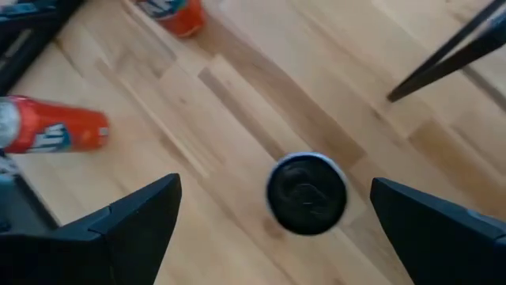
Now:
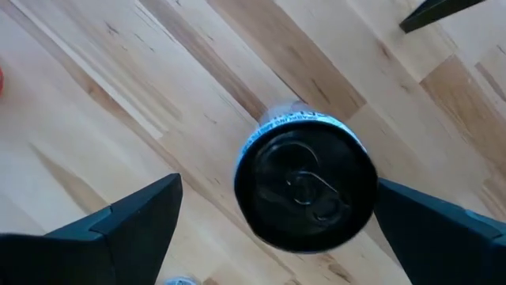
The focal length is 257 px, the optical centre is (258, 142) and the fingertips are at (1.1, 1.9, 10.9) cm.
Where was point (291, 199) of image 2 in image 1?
[298, 201]
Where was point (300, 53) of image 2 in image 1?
[315, 119]
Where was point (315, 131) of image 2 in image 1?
[314, 162]
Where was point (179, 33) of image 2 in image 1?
[229, 103]
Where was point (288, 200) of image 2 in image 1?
[296, 201]
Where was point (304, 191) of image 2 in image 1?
[305, 196]
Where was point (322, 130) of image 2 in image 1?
[318, 162]
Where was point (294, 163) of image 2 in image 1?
[300, 181]
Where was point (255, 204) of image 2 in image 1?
[277, 206]
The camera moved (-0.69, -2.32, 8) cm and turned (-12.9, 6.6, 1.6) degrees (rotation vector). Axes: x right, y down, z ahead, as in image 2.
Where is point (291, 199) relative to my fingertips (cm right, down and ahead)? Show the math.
Same point in image 1: (298, 201)
Lens distortion: small
Without the rotation = (298, 201) rotated by (12.9, -6.6, -1.6) degrees = (268, 141)
Shift in y = 141 − 199 = -58 px
Pixels from centre = 141 − 142 = -1 px
Depth = (focal length × move down − pixels from centre × move ahead) / shift = (257 × (-2.32) − (-1) × 8) / (-58) = (-596.24 − (-8)) / (-58) = -588.24 / (-58) = 10.1 cm
Right of the camera = (x − centre x) × depth / focal length = (291 − 258) × 10.1 / 257 = 1.3 cm
Down from the camera = (y − centre y) × depth / focal length = (199 − 142) × 10.1 / 257 = 2.2 cm
Offset = (right, down, depth) − fingertips = (1.3, 2.2, 10.1) − (1.1, 1.9, 10.9) = (0.2, 0.3, -0.8) cm
Between the fingers? yes
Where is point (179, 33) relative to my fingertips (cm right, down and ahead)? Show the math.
Same point in image 1: (229, 103)
Lens distortion: small, but the parallax is too slight for a reliable depth
Estimated depth ≈ 24.0 cm
Right of the camera = (x − centre x) × depth / focal length = (179 − 258) × 24.0 / 257 = -7.4 cm
Down from the camera = (y − centre y) × depth / focal length = (33 − 142) × 24.0 / 257 = -10.2 cm
Offset = (right, down, depth) − fingertips = (-7.4, -10.2, 24.0) − (1.1, 1.9, 10.9) = (-8.5, -12.1, 13.1) cm
Between the fingers? no
